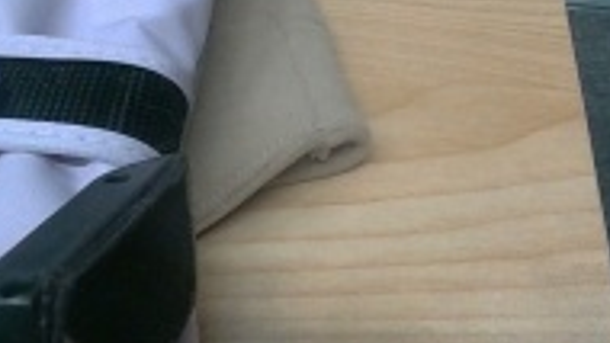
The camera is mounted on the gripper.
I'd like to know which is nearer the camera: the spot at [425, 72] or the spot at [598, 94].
spot at [425, 72]
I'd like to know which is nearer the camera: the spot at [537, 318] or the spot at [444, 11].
spot at [537, 318]
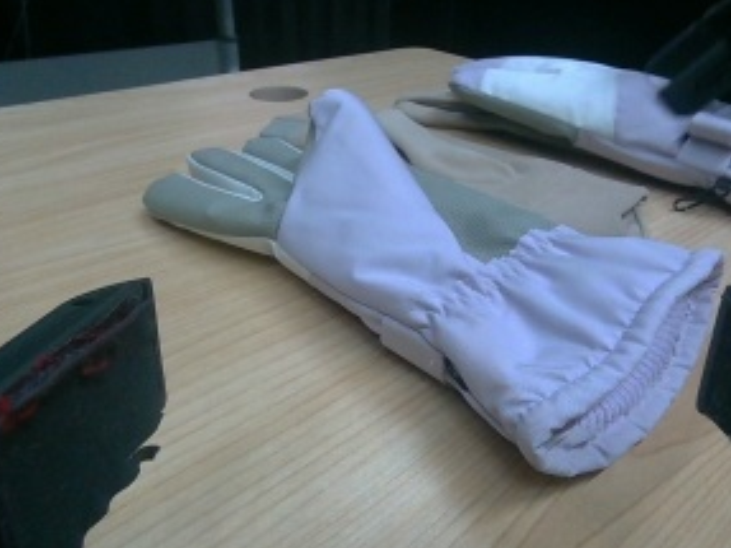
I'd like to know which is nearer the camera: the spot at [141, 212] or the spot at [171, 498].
spot at [171, 498]
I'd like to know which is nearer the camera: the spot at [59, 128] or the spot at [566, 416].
spot at [566, 416]
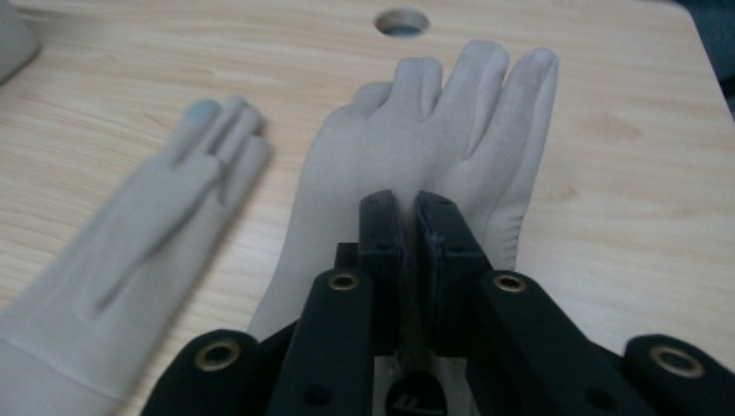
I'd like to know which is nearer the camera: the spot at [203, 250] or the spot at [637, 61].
spot at [203, 250]
